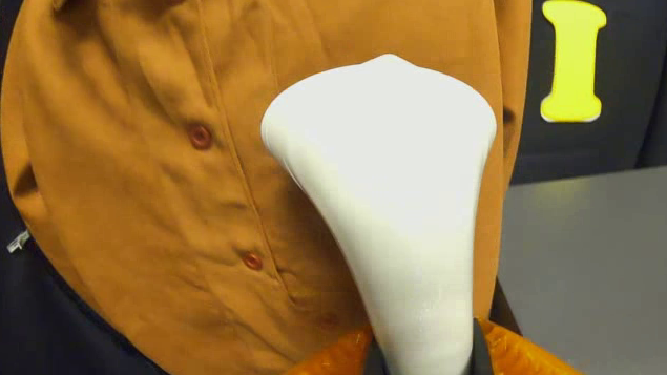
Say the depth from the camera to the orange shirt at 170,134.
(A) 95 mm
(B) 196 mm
B
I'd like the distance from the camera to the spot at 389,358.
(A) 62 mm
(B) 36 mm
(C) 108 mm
C
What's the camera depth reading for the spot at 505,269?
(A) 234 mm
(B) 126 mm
A
